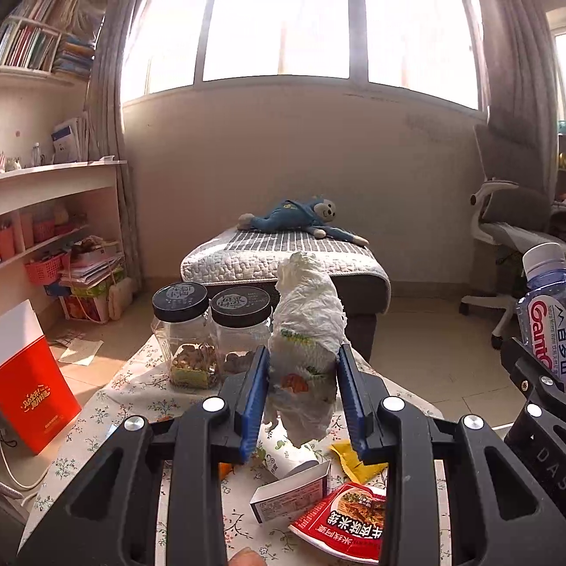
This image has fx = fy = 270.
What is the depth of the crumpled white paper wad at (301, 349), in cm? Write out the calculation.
Actual span ≈ 2.9 cm
Opposite edges: (267, 345), (337, 354)
Apparent span = sqrt((337 - 267)^2 + (354 - 345)^2) = 71 px
Distance = focal length * actual span / apparent span = 270 * 2.9 / 71 = 11.0 cm
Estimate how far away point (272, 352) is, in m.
0.106
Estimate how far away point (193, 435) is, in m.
0.062
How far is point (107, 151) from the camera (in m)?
0.911
